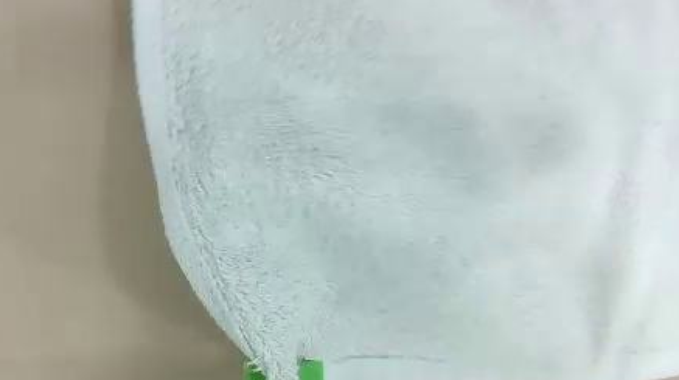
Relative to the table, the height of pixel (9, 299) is 0.000 m.
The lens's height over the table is 0.161 m.
